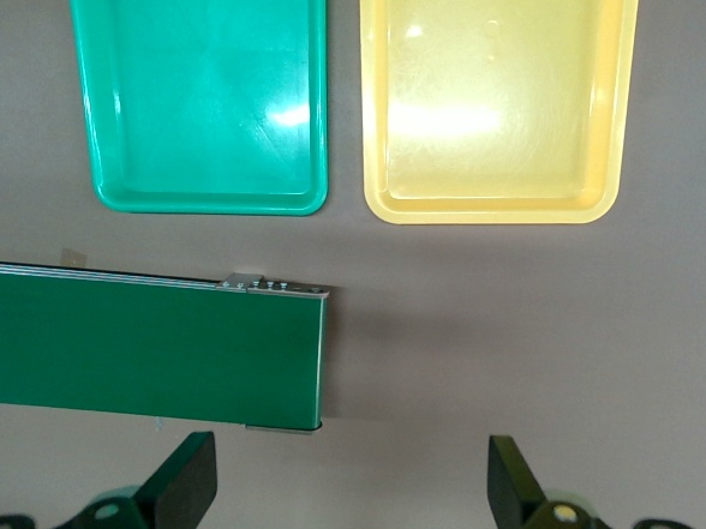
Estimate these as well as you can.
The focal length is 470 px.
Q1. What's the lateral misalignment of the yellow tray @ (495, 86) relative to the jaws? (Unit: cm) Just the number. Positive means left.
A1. -12.7

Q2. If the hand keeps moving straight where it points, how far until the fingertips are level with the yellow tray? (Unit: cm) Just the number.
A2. 34.6

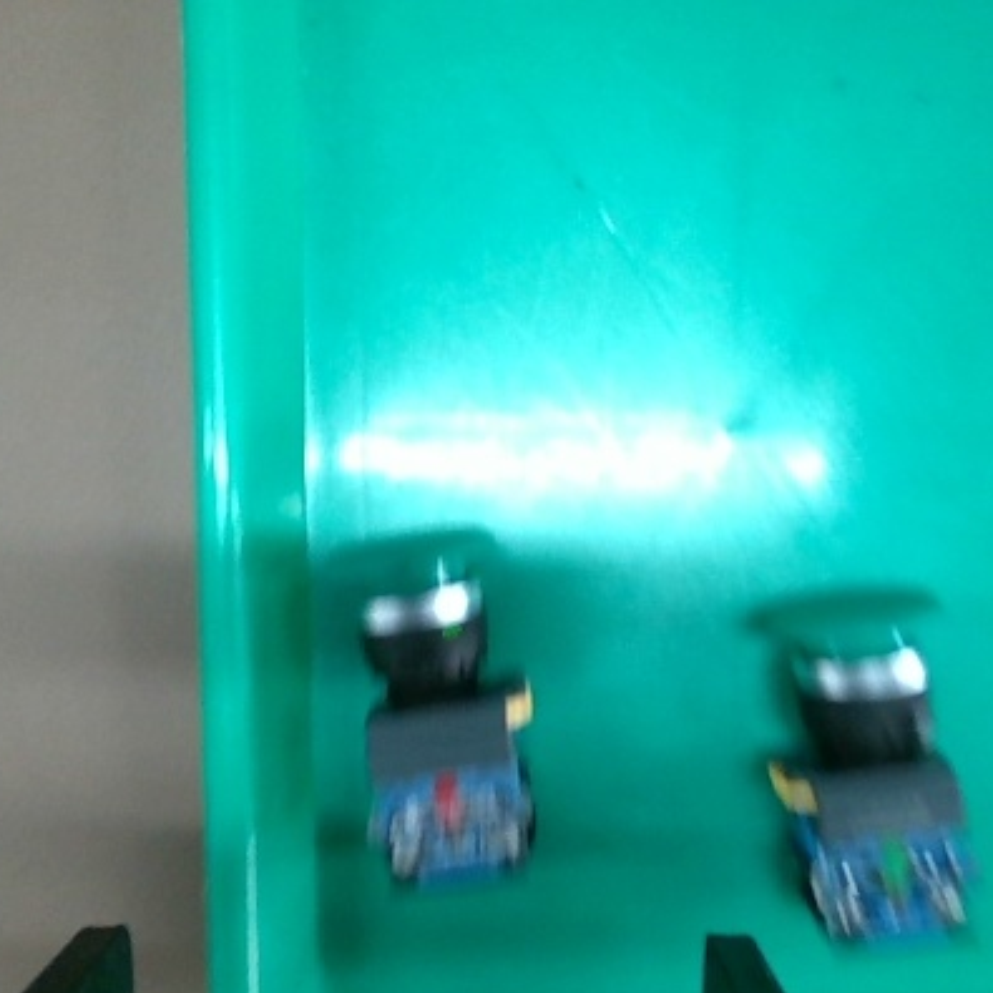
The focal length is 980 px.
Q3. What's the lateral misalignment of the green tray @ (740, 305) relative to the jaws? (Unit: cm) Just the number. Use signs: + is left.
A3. -7.2

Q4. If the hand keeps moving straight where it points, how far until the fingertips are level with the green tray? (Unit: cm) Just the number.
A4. 8.5

